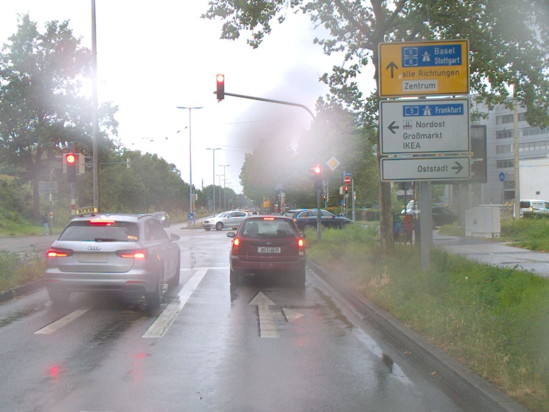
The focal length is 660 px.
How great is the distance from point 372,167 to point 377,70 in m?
2.02

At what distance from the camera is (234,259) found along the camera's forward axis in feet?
45.4

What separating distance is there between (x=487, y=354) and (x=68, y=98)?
69.1 metres

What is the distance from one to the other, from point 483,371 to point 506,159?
30.0 ft

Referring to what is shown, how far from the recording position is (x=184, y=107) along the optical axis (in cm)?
5841

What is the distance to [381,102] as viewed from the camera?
47.7ft

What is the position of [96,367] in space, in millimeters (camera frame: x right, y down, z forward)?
(-2765, 2397, 10110)

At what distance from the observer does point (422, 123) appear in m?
14.4

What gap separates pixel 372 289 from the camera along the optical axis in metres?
11.3

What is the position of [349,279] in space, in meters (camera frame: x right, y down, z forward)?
(1.63, 1.52, 14.18)

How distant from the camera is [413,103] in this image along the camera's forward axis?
1446cm

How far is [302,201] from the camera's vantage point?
14.7m

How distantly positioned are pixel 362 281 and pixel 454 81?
4.77m

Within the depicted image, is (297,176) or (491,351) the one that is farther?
(297,176)

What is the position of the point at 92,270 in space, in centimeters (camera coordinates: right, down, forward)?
(-284, 97, 1021)

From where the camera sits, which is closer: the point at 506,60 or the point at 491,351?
the point at 491,351

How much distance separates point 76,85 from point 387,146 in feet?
221

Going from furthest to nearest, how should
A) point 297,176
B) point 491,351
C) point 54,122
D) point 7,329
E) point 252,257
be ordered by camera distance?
point 54,122 > point 297,176 > point 252,257 > point 7,329 > point 491,351

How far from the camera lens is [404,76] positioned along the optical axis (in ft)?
47.5

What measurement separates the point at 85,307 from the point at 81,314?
203 mm

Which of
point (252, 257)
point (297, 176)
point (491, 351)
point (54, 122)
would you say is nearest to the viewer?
point (491, 351)

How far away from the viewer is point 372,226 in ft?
47.9
